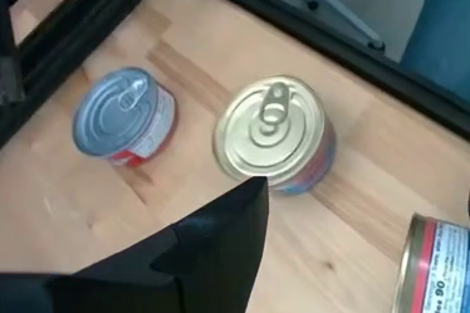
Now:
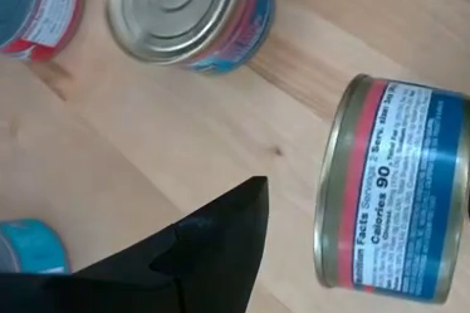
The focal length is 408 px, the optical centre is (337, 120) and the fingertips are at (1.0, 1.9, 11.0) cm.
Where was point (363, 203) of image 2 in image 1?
[426, 307]
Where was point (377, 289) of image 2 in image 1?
out of view
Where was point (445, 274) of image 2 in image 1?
out of view
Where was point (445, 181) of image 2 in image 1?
out of view
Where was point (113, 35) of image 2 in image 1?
[216, 159]
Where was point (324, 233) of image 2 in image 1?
out of view
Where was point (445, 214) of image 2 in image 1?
out of view
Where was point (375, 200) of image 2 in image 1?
[434, 305]
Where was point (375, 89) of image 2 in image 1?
[429, 226]
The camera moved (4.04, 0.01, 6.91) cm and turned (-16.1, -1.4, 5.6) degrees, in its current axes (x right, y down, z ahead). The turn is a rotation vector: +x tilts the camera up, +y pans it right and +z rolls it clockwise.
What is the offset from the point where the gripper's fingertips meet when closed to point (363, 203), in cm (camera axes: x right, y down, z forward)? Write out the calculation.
Same point in image 1: (426, 307)
Lens distortion: small
Without the rotation = (426, 307) rotated by (16.1, 1.4, -5.6) degrees = (440, 173)
Parallax in x = 440 - 363 = 77 px
Pixels from centre = 440 - 337 = 103 px
Depth = (focal length * move right - pixels from centre * move ahead) / parallax = (408 * 4.04 - 103 * 6.91) / 77 = (1648.32 - 711.73) / 77 = 936.59 / 77 = 12.2 cm
Right of the camera = (x - centre x) * depth / focal length = (363 - 337) * 12.2 / 408 = 0.8 cm
Down from the camera = (y - centre y) * depth / focal length = (203 - 120) * 12.2 / 408 = 2.5 cm
From the fingertips = (right, down, depth) - fingertips = (0.8, 2.5, 12.2) - (1.0, 1.9, 11.0) = (-0.2, 0.6, 1.2) cm
Between the fingers? maybe
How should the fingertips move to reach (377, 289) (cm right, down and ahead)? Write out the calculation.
Same point in image 1: out of view, so can't triangulate
Depth by eye: about 13.4 cm
Right of the camera = (x - centre x) * depth / focal length = (377 - 337) * 13.4 / 408 = 1.3 cm
Down from the camera = (y - centre y) * depth / focal length = (289 - 120) * 13.4 / 408 = 5.6 cm
From the fingertips = (right, down, depth) - fingertips = (1.3, 5.6, 13.4) - (1.0, 1.9, 11.0) = (0.3, 3.7, 2.4) cm
Between the fingers? no
